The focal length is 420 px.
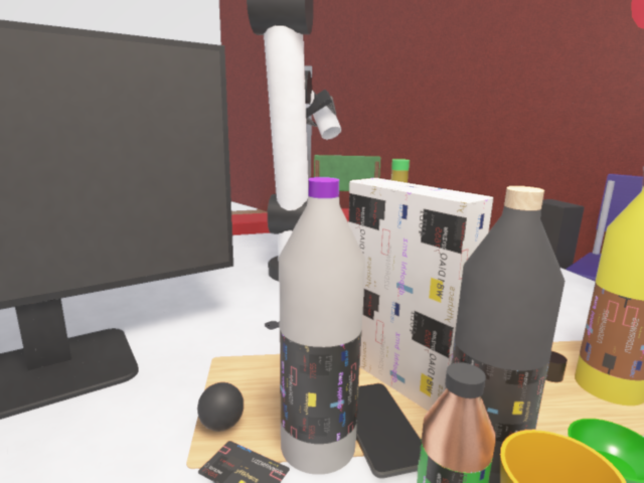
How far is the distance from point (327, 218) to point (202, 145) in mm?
350

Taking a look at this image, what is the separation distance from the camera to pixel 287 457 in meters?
0.463

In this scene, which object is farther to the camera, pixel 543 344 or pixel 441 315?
pixel 441 315

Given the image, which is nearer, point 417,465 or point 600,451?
point 417,465

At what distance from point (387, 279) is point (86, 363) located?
46.7 centimetres

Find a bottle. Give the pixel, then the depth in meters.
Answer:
(457, 432), 0.328 meters

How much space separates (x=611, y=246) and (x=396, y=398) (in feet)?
1.146

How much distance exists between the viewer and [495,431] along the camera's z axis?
0.394 metres

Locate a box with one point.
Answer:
[413,278]

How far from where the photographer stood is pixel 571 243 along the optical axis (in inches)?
77.89

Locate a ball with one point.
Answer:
[220, 407]

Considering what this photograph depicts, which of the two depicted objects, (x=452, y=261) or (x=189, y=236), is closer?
(x=452, y=261)

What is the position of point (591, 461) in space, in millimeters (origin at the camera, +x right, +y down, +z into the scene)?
(228, 187, 354)

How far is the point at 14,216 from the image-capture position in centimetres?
54.4

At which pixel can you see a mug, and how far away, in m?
(326,122), 1.407 m

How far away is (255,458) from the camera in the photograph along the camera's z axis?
0.468 m

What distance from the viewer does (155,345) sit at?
69.8 centimetres

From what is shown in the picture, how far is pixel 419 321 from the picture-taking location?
0.536 meters

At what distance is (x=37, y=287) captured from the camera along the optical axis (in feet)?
1.897

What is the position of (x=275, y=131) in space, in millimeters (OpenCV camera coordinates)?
(-96, -226, 857)

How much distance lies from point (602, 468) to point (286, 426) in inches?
11.47
